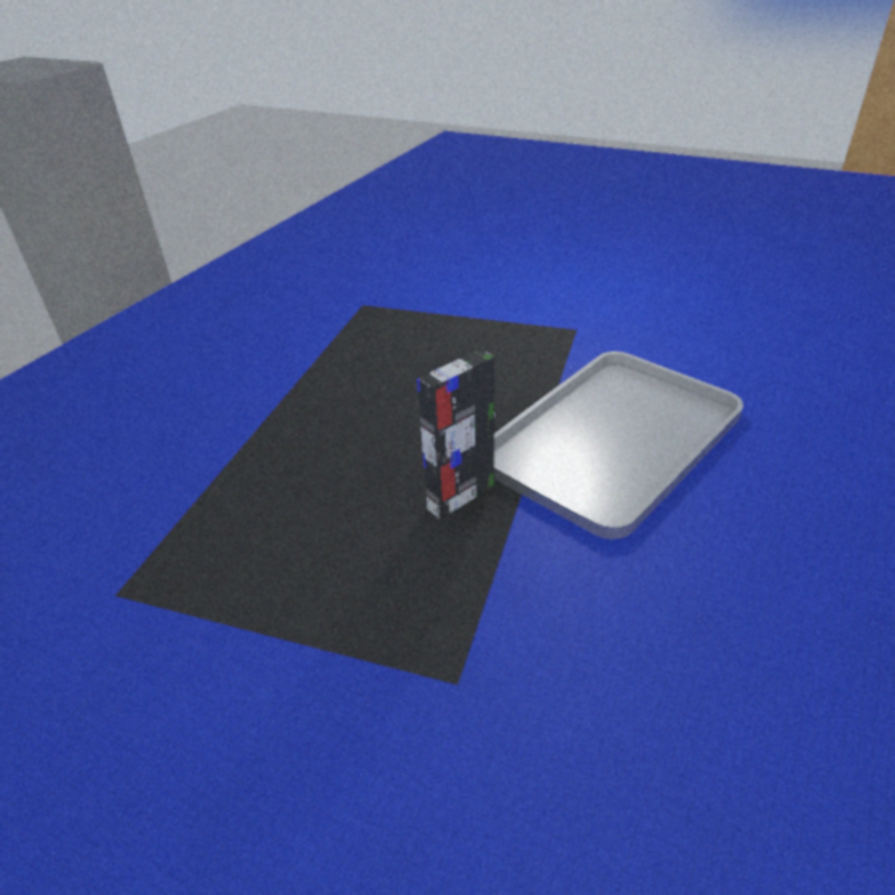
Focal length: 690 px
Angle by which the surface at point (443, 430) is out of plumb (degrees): 0
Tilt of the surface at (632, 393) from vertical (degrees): 90
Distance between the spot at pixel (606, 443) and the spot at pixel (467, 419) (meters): 0.22
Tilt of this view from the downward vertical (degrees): 51
